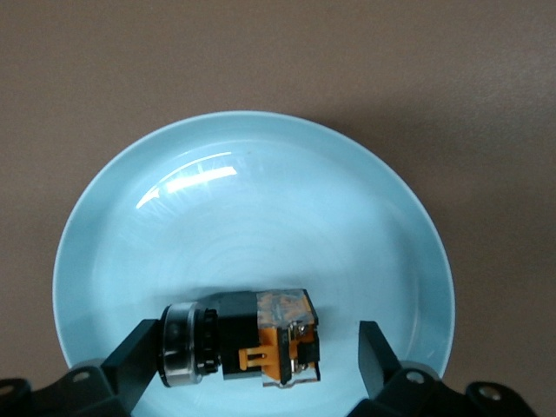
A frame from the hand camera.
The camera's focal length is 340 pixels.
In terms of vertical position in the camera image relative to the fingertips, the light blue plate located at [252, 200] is further up.
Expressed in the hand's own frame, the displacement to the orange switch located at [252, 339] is 1 mm left, 12 mm up and 25 mm back.
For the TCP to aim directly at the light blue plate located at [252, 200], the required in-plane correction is 3 mm left and 68 mm up.
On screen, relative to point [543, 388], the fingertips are higher.
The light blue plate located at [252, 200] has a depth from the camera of 157 mm.
